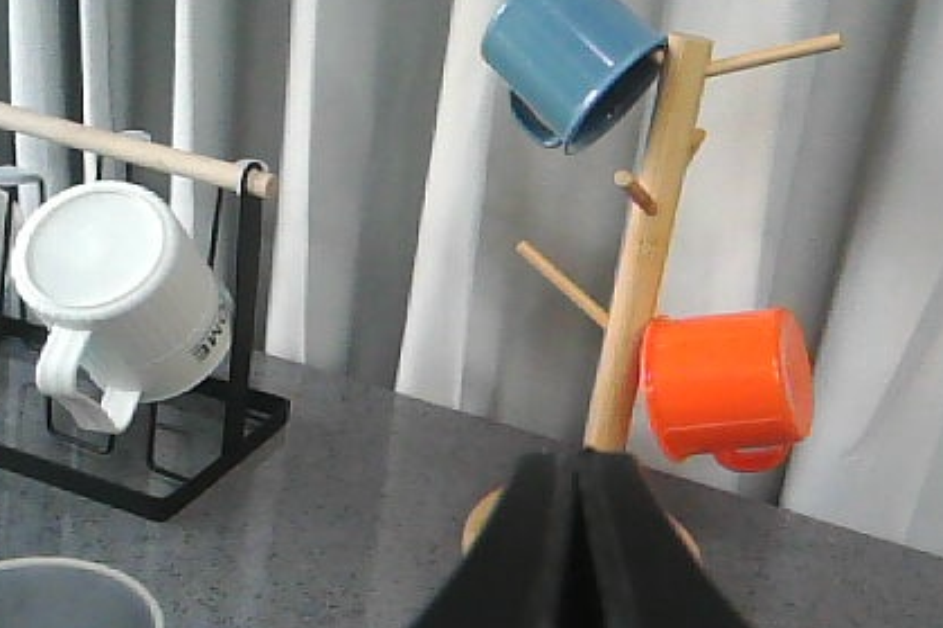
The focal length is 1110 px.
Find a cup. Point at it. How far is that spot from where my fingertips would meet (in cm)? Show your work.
Where the fingertips would meet: pixel (599, 570), depth ≈ 11.7 cm
Cup: pixel (570, 50), depth ≈ 51.8 cm
Ahead = object depth − fingertip depth = 51.8 − 11.7 = 40.1 cm
Right of the fingertips ≈ -0.3 cm
Down from the fingertips ≈ -13.3 cm
Distance = √(ahead² + right² + down²) = √(40.1² + (-0.3)² + (-13.3)²) = 42.2 cm
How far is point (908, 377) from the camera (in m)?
0.648
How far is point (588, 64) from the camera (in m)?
0.515
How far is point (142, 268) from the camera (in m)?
0.522
